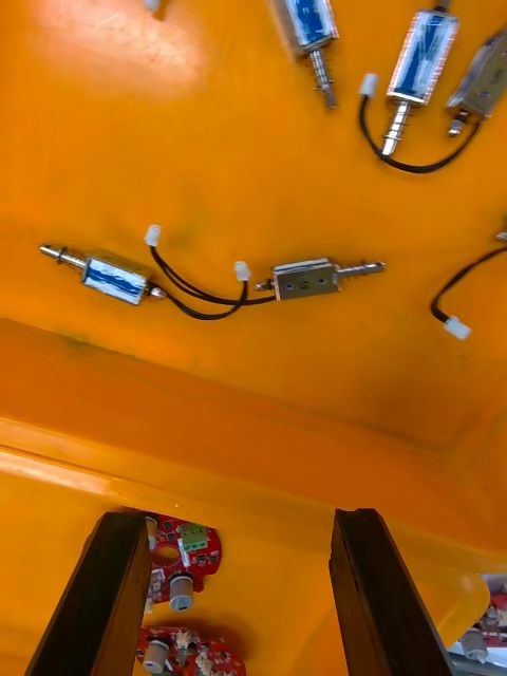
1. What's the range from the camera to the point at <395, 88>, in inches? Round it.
6
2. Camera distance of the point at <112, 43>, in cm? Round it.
17
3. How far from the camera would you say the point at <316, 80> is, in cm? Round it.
17
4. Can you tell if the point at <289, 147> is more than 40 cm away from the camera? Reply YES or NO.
NO
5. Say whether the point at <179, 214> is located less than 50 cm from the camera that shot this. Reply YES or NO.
YES
